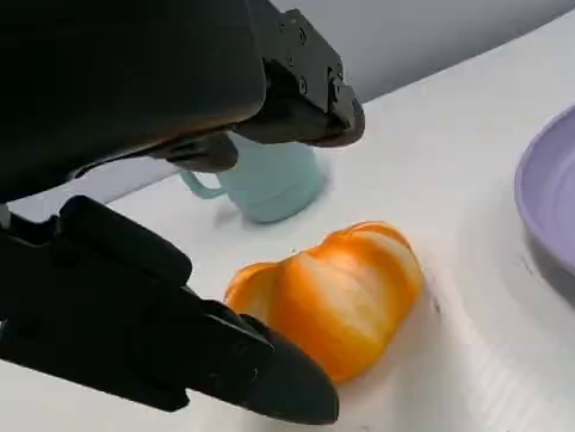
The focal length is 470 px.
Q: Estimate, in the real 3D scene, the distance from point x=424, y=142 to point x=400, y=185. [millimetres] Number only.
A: 53
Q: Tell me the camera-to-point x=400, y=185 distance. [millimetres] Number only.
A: 313
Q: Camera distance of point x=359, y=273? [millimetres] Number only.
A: 190
